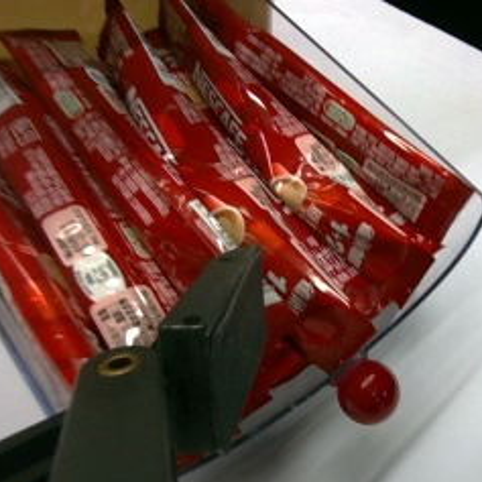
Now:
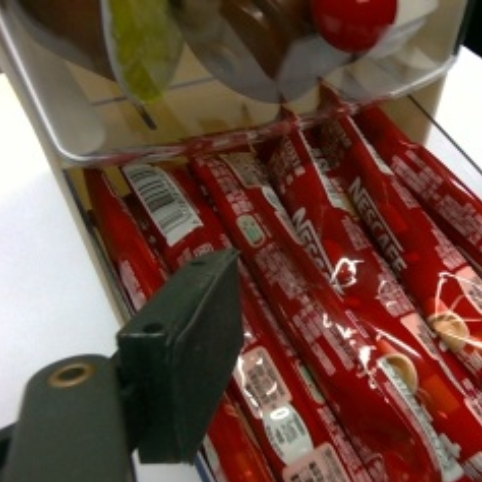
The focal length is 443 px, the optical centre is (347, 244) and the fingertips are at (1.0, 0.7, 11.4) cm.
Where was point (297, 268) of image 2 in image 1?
[116, 133]
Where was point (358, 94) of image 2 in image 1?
out of view
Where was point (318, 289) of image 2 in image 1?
[139, 153]
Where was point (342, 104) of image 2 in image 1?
out of view
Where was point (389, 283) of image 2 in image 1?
[226, 153]
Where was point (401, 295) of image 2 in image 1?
[240, 163]
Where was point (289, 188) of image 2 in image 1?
[120, 70]
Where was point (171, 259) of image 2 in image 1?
out of view
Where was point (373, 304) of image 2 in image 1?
[206, 169]
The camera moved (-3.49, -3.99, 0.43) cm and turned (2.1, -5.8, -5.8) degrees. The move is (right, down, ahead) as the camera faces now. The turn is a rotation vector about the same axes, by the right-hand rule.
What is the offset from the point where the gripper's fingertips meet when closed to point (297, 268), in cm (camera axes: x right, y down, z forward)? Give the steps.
In image 1: (116, 133)
Lens distortion: small
Without the rotation = (116, 133) rotated by (-2.1, 5.8, 5.8) degrees = (183, 135)
Parallax in y = 135 - 268 = -133 px
Pixels from centre = 135 - 244 = -109 px
Depth = (focal length · move down - pixels from centre · move ahead) / parallax = (443 · (-3.99) - (-109) · 0.43) / (-133) = (-1767.57 - (-46.87)) / (-133) = -1720.7 / (-133) = 12.9 cm
Right of the camera = (x - centre x) · depth / focal length = (297 - 347) · 12.9 / 443 = -1.5 cm
Down from the camera = (y - centre y) · depth / focal length = (268 - 244) · 12.9 / 443 = 0.7 cm
From the fingertips = (right, down, depth) - fingertips = (-1.5, 0.7, 12.9) - (1.0, 0.7, 11.4) = (-2.5, 0.0, 1.5) cm
If I closed now, would that point be between the fingertips? maybe
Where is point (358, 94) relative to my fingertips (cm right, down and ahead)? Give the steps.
In image 1: out of view, so can't triangulate
Depth by eye ≈ 12.4 cm
Right of the camera = (x - centre x) · depth / focal length = (358 - 347) · 12.4 / 443 = 0.3 cm
Down from the camera = (y - centre y) · depth / focal length = (94 - 244) · 12.4 / 443 = -4.2 cm
From the fingertips = (right, down, depth) - fingertips = (0.3, -4.2, 12.4) - (1.0, 0.7, 11.4) = (-0.7, -4.9, 1.0) cm
If I closed now, would that point be between the fingertips? no
